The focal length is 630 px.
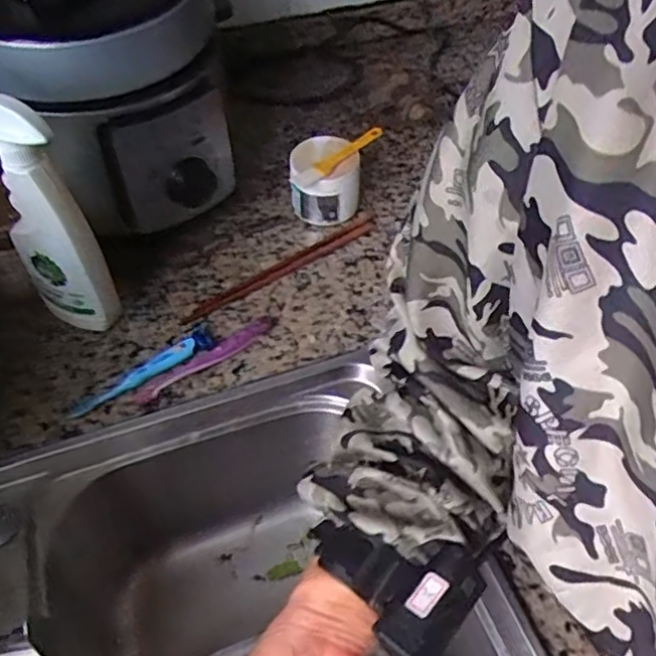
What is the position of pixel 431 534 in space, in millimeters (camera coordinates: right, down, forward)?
(59, 119, 361)

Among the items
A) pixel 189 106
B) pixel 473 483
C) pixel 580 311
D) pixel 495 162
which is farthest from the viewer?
pixel 189 106

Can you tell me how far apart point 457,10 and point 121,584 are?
0.968 m

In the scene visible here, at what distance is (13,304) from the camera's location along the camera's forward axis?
62.4 centimetres

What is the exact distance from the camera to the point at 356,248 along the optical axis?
0.707 metres

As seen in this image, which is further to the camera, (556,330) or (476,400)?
(476,400)

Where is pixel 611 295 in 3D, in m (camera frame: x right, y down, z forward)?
(0.103, -0.012, 0.229)

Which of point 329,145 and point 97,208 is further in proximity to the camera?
point 329,145

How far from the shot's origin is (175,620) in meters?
0.634

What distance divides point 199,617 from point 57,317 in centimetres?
33.7

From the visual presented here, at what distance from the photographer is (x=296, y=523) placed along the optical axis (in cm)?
68.7

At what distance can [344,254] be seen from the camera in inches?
27.50

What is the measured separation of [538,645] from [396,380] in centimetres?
22.7

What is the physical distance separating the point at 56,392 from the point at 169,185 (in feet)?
0.747

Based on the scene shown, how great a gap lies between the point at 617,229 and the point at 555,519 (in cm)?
12.5

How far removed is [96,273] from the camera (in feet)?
1.879

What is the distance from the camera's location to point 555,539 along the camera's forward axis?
271 mm

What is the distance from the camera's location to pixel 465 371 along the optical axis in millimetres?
383

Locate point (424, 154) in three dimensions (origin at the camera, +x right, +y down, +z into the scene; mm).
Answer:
(126, -228, 824)

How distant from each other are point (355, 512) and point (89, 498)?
298 millimetres

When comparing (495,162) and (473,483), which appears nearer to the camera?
(495,162)

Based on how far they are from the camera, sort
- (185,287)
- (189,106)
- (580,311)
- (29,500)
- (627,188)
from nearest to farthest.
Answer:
(627,188)
(580,311)
(29,500)
(189,106)
(185,287)

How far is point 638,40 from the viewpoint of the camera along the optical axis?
0.616 ft
